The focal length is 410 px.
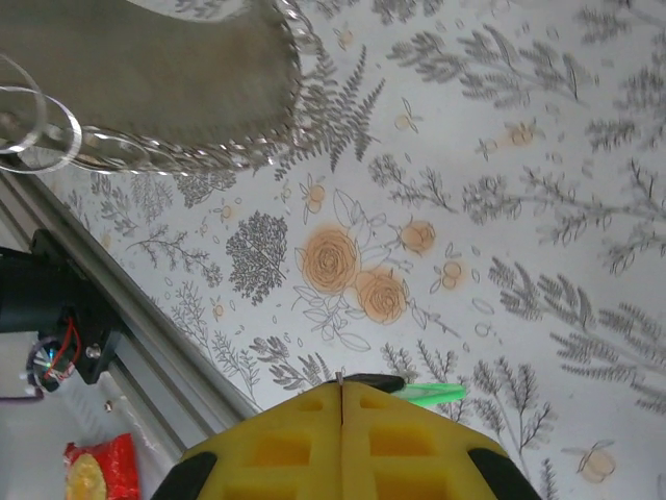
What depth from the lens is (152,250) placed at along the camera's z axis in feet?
1.131

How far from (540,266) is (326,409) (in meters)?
0.145

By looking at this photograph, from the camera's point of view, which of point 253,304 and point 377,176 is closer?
point 377,176

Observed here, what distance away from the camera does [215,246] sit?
0.302 metres

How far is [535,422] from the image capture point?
180 mm

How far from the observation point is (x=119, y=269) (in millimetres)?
375

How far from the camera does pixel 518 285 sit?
0.188m

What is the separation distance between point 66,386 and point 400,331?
1.208 feet

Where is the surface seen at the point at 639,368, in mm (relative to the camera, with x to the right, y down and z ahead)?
(122, 48, 161)

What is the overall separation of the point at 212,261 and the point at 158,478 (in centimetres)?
17.6

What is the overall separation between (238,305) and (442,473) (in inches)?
9.50

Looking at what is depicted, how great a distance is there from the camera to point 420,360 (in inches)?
8.28

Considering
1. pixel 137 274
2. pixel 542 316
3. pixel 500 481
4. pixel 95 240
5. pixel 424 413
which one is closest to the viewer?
pixel 500 481

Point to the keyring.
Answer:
[74,139]

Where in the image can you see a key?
(431,393)

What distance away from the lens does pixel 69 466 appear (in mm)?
346

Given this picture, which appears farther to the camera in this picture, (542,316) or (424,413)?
(542,316)

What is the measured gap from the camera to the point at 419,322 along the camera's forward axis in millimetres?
213

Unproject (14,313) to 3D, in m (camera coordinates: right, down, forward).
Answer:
(-0.279, 0.055, 0.348)
